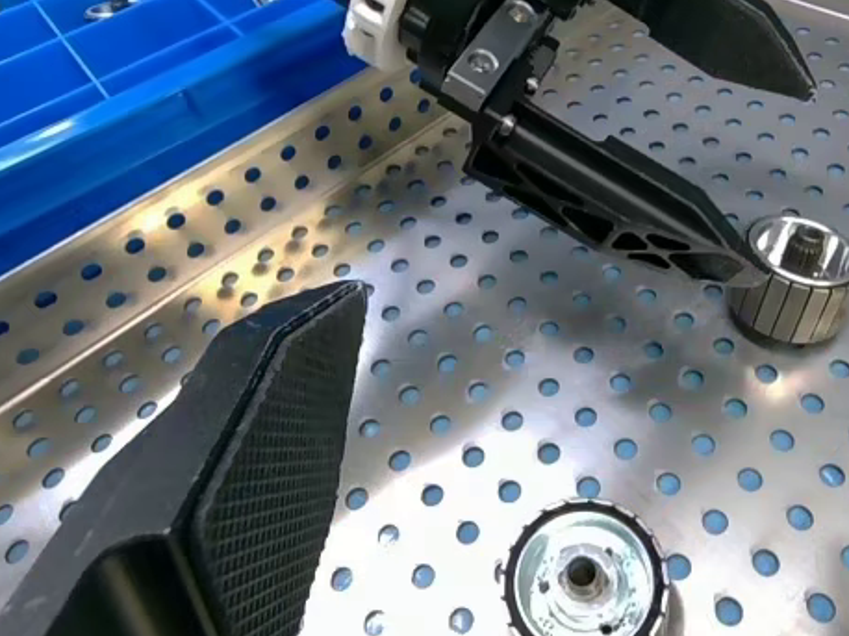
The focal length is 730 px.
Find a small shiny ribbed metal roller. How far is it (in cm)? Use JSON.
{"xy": [812, 266], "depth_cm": 20.7}
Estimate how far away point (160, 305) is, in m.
0.256
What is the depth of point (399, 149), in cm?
30.4
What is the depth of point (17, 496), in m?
0.211
